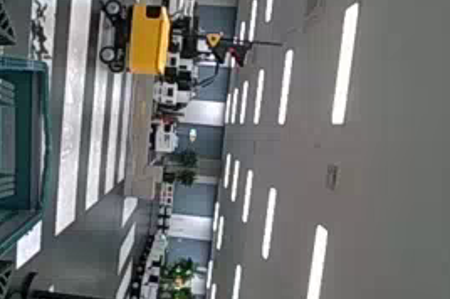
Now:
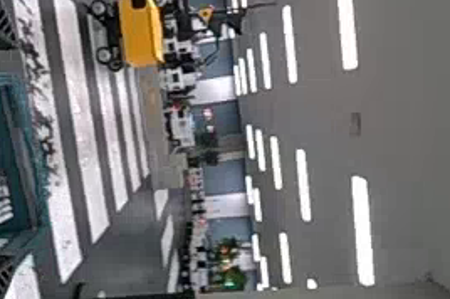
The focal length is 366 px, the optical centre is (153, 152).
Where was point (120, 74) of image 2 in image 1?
[118, 76]
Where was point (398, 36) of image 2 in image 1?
[387, 104]
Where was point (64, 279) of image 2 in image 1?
[19, 265]
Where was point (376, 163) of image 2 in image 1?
[343, 219]
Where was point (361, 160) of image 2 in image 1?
[330, 213]
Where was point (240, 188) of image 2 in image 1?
[208, 213]
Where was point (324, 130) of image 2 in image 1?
[300, 175]
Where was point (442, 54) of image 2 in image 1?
[422, 131]
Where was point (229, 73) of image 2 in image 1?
[221, 99]
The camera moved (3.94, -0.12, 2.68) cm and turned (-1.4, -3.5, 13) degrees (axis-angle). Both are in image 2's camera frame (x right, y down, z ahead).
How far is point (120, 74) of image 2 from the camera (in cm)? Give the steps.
In image 1: (118, 76)
Lens distortion: small
With the camera's turn undone = (118, 76) rotated by (1.4, 3.5, -13) degrees = (123, 74)
Disparity in x = 123 − 120 = 3 px, too small to triangulate
Estimated depth ≈ 519.6 cm
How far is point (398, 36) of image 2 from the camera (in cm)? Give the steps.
In image 1: (387, 104)
Lens distortion: small
With the camera's turn undone = (387, 104) rotated by (1.4, 3.5, -13) degrees = (402, 36)
Disparity in x = 402 − 398 = 4 px, too small to triangulate
Estimated depth ≈ 285.1 cm
